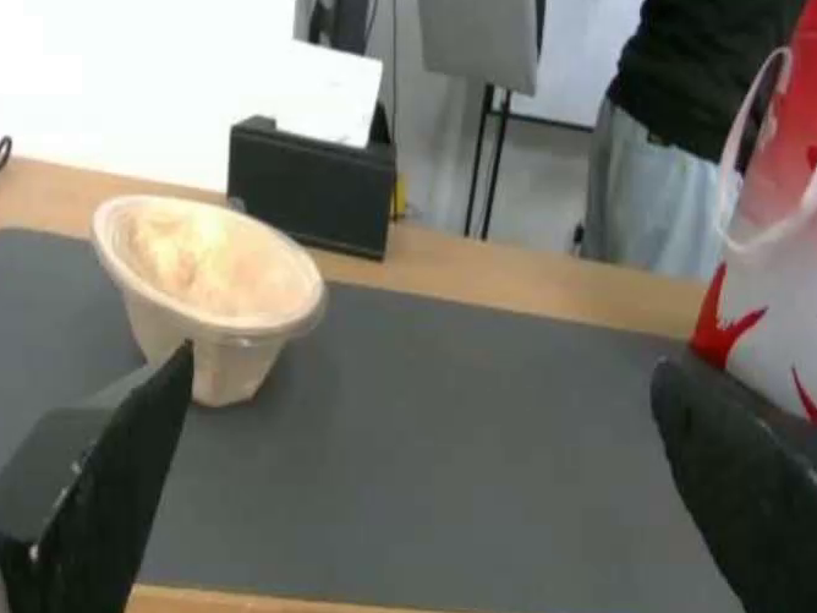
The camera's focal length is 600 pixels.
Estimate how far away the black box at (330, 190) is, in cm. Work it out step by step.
Actual size ~ 19.6 cm
Endpoints: (229, 168), (390, 204)
Size in pixels = sqrt((390 - 229)**2 + (204 - 168)**2) = 165 px
Distance from the camera = focal length * actual size / size in pixels = 600 * 19.6 / 165 = 71.3 cm
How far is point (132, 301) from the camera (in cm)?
37.7
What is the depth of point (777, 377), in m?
0.567
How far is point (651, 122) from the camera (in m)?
1.341
